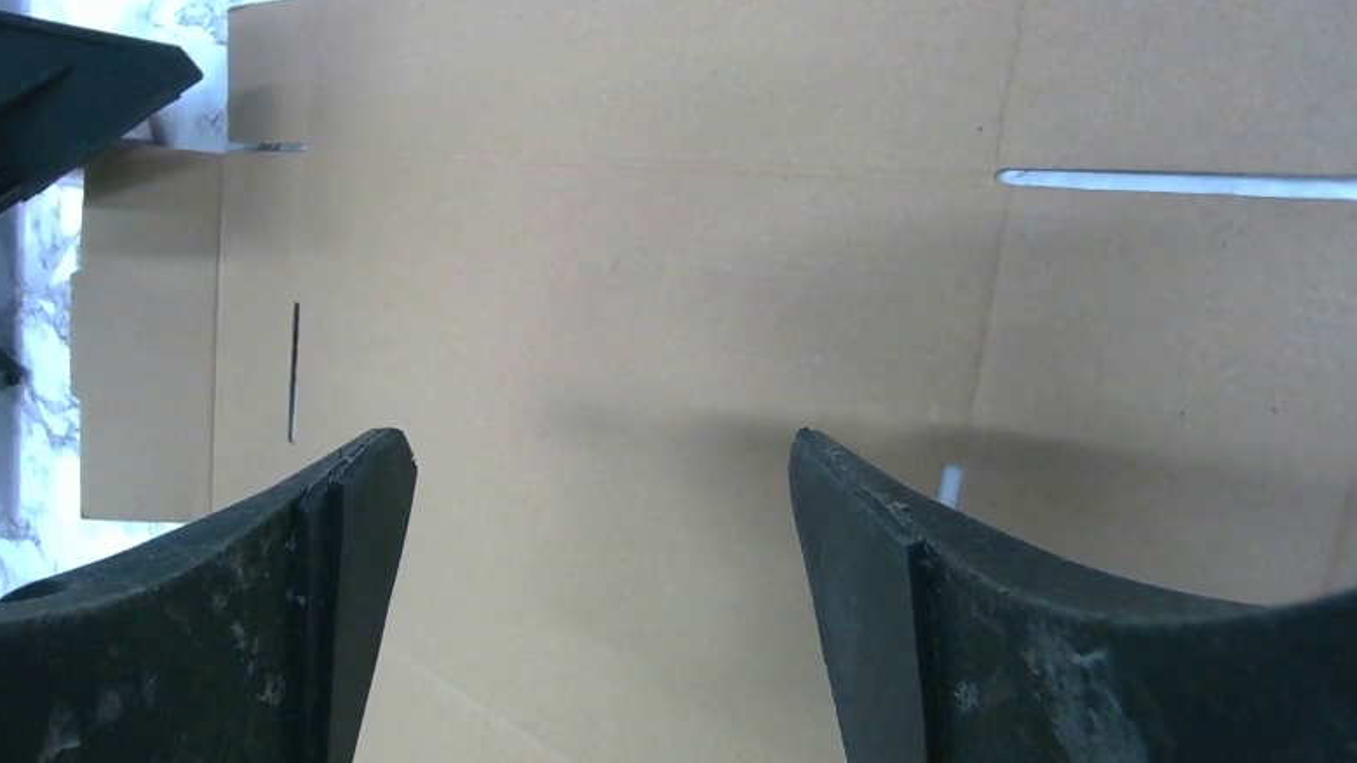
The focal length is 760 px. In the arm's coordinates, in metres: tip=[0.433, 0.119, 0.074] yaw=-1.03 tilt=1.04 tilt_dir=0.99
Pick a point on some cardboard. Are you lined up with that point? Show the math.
Cardboard: pixel (631, 276)
Where the gripper would land if lowered vertically: (738, 424)
Offset right in the image ~ -0.032 m
Offset up in the image ~ 0.040 m
Image right, in the arm's axes = (cos(yaw), sin(yaw)) = (cos(-1.03), sin(-1.03)) = (0.515, -0.857)
Image up, in the arm's axes = (-sin(yaw), cos(yaw)) = (0.857, 0.515)
Move = offset right * image right + offset up * image up = -0.032 * (0.515, -0.857) + 0.040 * (0.857, 0.515) = (0.018, 0.048) m
Target = tip + move = (0.433, 0.119) + (0.018, 0.048) = (0.451, 0.167) m
Length of the move = sqrt(0.018**2 + 0.048**2) = 0.051 m
Lined up (within 0.02 m)? 0.051 >= 0.02, so no
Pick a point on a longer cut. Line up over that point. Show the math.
Longer cut: pixel (1180, 183)
Where the gripper would land if lowered vertically: (738, 424)
Offset right in the image ~ 0.094 m
Offset up in the image ~ 0.048 m
Image right, in the arm's axes = (cos(yaw), sin(yaw)) = (cos(-1.03), sin(-1.03)) = (0.515, -0.857)
Image up, in the arm's axes = (-sin(yaw), cos(yaw)) = (0.857, 0.515)
Move = offset right * image right + offset up * image up = 0.094 * (0.515, -0.857) + 0.048 * (0.857, 0.515) = (0.090, -0.056) m
Target = tip + move = (0.433, 0.119) + (0.090, -0.056) = (0.523, 0.063) m
Length of the move = sqrt(0.090**2 + (-0.056)**2) = 0.106 m
Lined up before moving (within 0.02 m)? 0.106 >= 0.02, so no
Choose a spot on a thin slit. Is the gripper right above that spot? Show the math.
Thin slit: pixel (293, 371)
Where the gripper would land if lowered vertically: (738, 424)
Offset right in the image ~ -0.208 m
Offset up in the image ~ 0.013 m
Image right, in the arm's axes = (cos(yaw), sin(yaw)) = (cos(-1.03), sin(-1.03)) = (0.515, -0.857)
Image up, in the arm's axes = (-sin(yaw), cos(yaw)) = (0.857, 0.515)
Move = offset right * image right + offset up * image up = -0.208 * (0.515, -0.857) + 0.013 * (0.857, 0.515) = (-0.096, 0.185) m
Target = tip + move = (0.433, 0.119) + (-0.096, 0.185) = (0.337, 0.304) m
Length of the move = sqrt((-0.096)**2 + 0.185**2) = 0.208 m
Lined up (within 0.02 m)? 0.208 >= 0.02, so no
